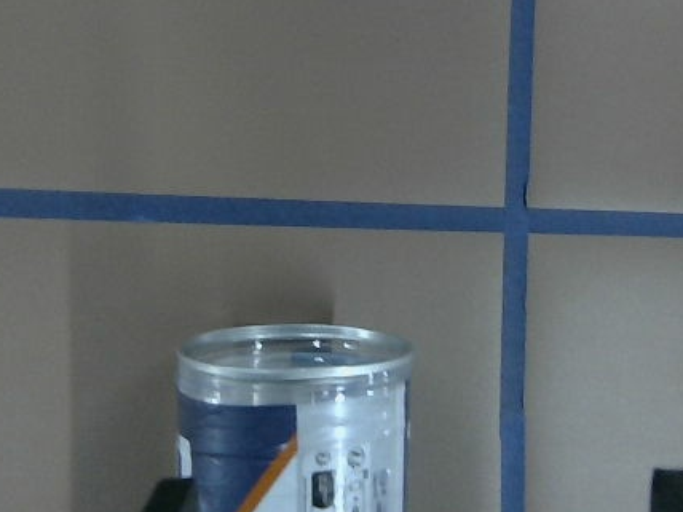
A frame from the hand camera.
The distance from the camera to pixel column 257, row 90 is 268 millimeters.
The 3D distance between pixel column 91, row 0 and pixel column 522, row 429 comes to 225 millimeters.
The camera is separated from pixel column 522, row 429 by 291 millimeters.
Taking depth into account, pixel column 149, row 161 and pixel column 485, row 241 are 129 millimeters apart.
